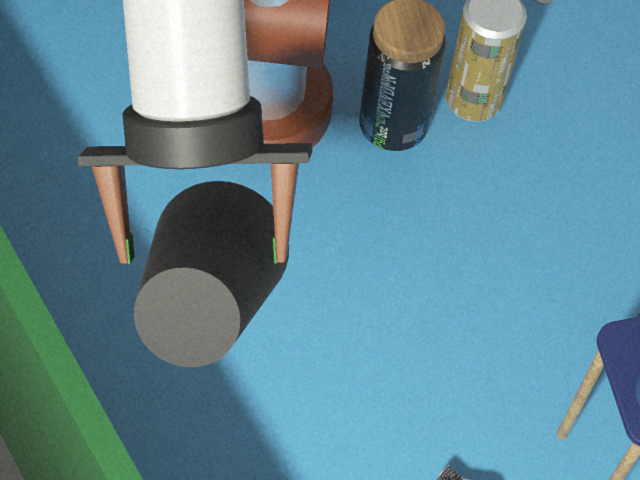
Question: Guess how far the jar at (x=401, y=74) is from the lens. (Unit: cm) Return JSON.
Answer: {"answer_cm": 123}

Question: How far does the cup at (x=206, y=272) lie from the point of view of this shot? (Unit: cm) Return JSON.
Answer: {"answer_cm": 81}

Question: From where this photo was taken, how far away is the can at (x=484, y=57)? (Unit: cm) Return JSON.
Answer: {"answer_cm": 126}

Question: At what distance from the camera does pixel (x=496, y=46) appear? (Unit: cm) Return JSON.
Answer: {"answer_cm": 125}

